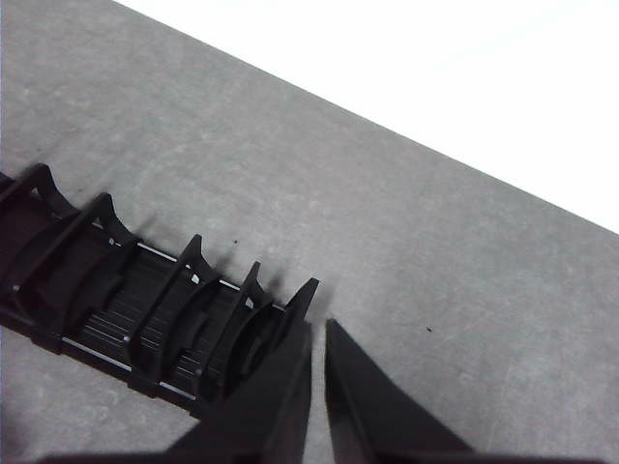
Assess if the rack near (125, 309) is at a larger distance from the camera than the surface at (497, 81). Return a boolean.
false
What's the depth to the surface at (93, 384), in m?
0.345 m
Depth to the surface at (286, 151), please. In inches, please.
21.8 in
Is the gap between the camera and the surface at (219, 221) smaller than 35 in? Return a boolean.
true
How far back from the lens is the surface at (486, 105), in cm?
57.7 cm
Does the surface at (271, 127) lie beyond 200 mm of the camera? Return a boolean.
true
